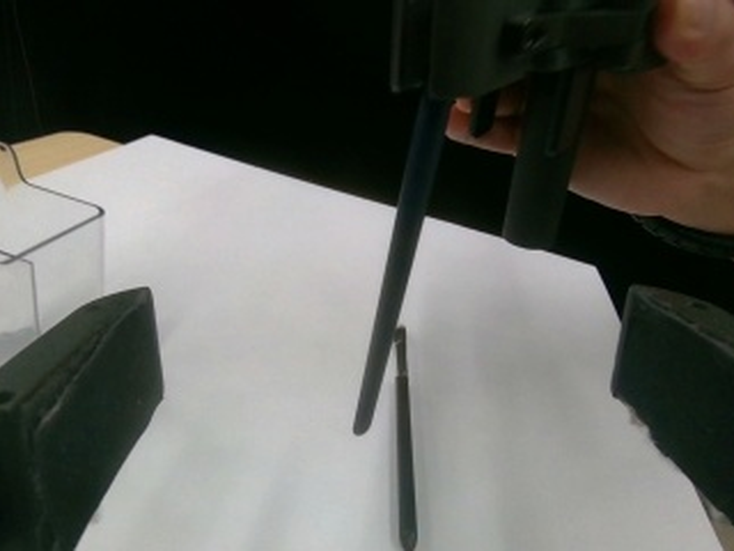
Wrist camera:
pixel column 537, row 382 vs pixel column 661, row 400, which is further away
pixel column 537, row 382

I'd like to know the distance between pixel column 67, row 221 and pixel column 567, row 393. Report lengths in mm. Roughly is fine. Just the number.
298

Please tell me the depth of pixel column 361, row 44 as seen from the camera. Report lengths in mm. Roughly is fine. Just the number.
747

